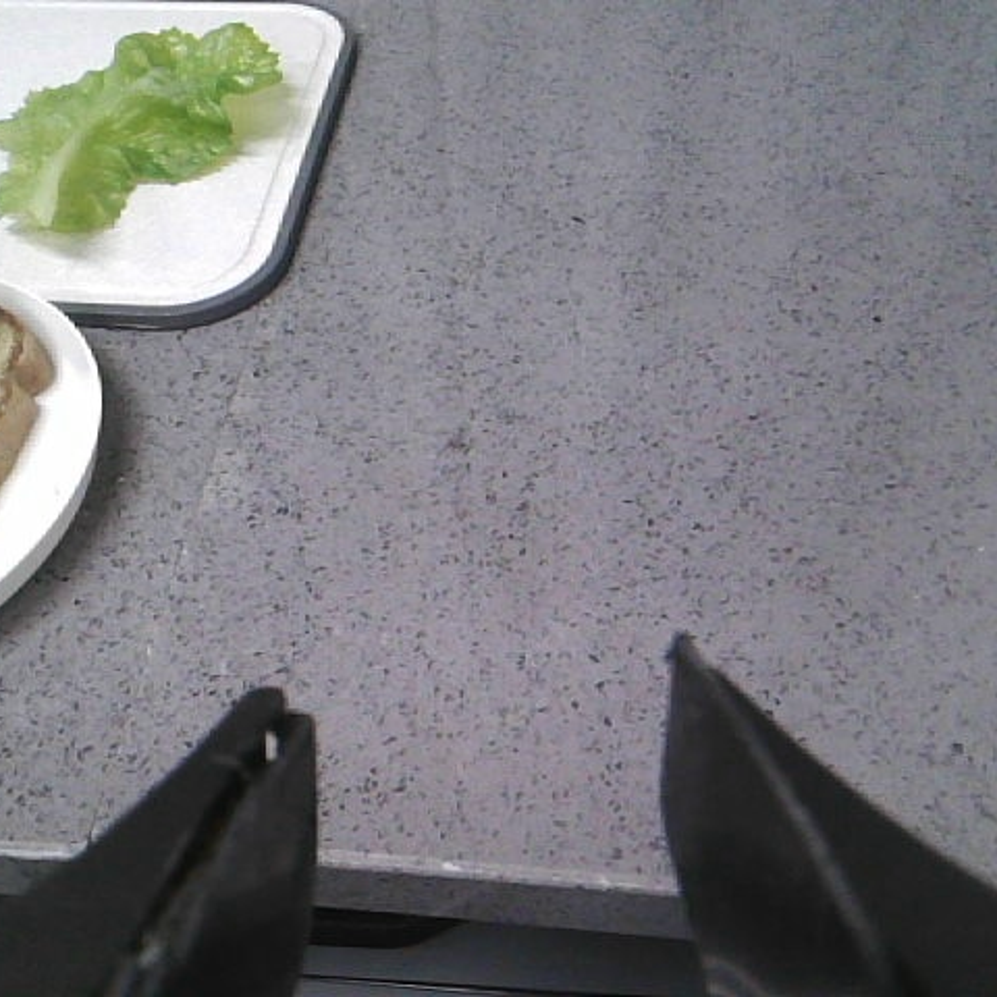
Getting the TCP in line with the lettuce seen at (144, 119) takes 0.145 meters left and 0.058 meters up.
The lettuce seen at (144, 119) lies ahead of the gripper tips, along the gripper axis, by 0.377 meters.
